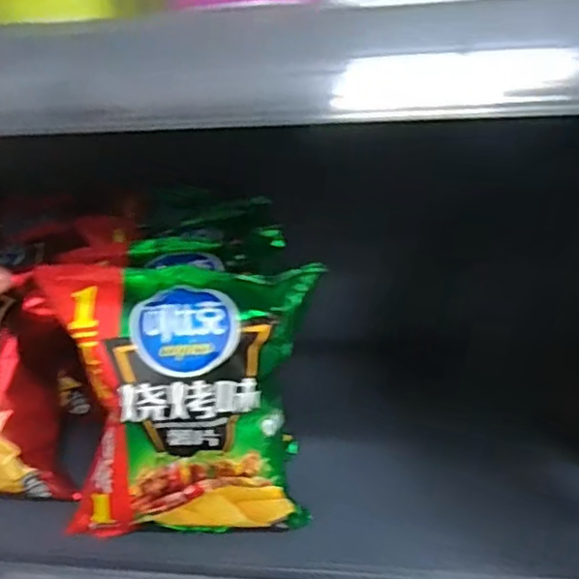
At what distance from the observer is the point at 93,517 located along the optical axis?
35.1 cm

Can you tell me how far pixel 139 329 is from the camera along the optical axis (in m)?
0.32

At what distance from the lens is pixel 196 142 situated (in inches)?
22.76

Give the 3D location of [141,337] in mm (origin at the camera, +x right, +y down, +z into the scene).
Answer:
(-82, 27, 321)

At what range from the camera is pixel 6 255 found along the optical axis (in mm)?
502

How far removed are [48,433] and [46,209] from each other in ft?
0.76

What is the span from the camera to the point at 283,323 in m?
0.35

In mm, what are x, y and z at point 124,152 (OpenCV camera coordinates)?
(-155, -121, 560)

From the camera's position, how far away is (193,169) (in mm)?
582

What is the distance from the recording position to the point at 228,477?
0.35 m

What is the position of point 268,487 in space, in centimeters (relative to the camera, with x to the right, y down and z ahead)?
(-1.4, 12.3, 35.9)

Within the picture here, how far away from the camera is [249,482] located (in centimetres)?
35.0

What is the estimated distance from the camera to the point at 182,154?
577 mm
